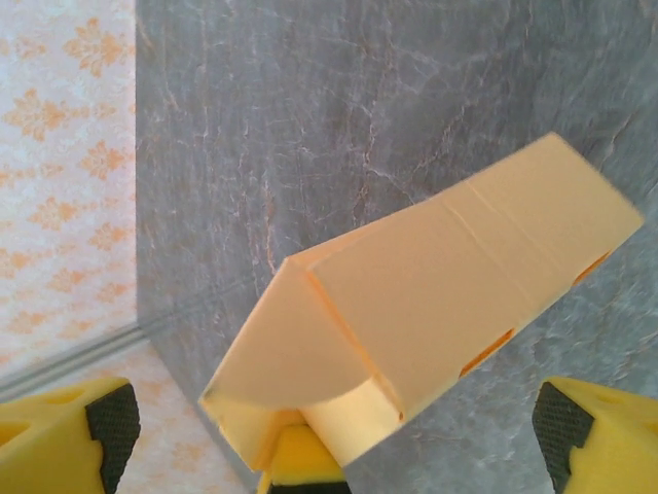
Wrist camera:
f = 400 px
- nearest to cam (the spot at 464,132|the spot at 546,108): spot at 546,108
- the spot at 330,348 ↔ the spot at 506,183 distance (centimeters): 7
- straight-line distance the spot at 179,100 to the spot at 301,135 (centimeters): 18
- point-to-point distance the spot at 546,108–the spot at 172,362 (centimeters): 69
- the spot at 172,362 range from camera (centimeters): 69
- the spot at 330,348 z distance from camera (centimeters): 9
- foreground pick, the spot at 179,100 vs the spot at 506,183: spot at 506,183
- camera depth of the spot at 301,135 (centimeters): 29
